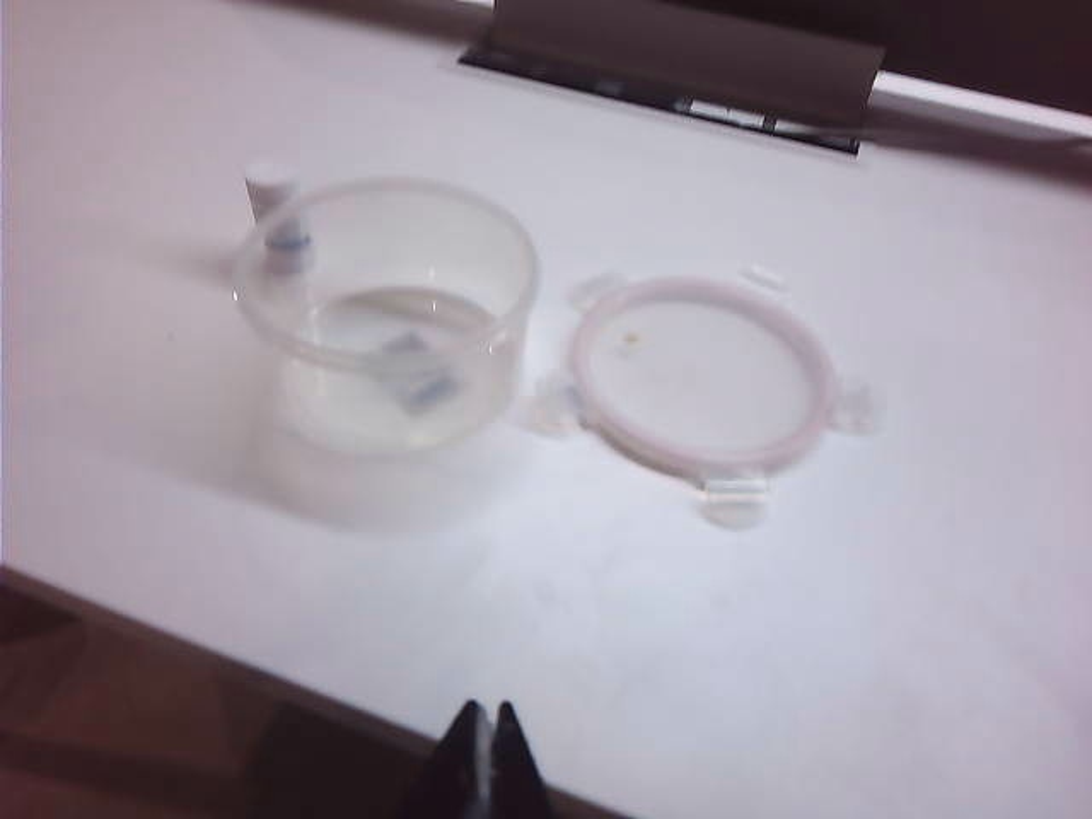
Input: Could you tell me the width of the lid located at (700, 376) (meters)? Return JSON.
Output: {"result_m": 0.154}
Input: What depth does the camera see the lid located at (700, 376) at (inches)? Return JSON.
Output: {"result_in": 18.3}
